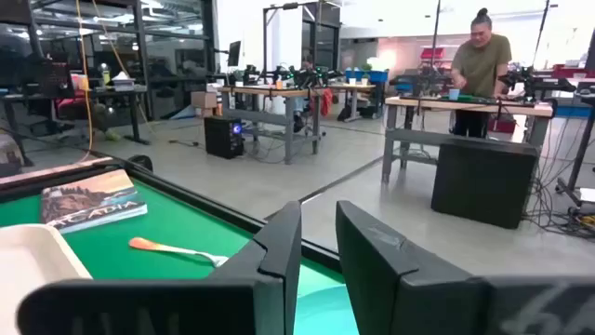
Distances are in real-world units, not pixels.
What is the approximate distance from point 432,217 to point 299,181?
1155 mm

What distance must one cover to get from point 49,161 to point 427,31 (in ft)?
17.72

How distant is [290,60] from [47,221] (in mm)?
3877

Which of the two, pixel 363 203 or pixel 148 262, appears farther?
pixel 363 203

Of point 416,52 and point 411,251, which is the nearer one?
point 411,251

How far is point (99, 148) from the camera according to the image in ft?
11.78

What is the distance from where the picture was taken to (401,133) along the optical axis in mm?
2664

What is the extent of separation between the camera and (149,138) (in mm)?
4189

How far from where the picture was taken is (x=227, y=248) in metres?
0.43

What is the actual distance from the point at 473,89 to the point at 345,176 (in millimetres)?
1306

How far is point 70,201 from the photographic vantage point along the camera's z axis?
54.9cm

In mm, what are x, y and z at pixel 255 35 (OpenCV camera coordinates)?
(-543, -1775, 4081)

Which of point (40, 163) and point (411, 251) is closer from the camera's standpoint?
point (411, 251)

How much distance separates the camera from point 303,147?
3.85m

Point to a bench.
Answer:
(465, 105)

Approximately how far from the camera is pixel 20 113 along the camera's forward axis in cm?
336.9

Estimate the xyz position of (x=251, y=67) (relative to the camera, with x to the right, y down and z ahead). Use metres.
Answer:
(-0.548, -1.243, 3.775)

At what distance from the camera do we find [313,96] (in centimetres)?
347.0
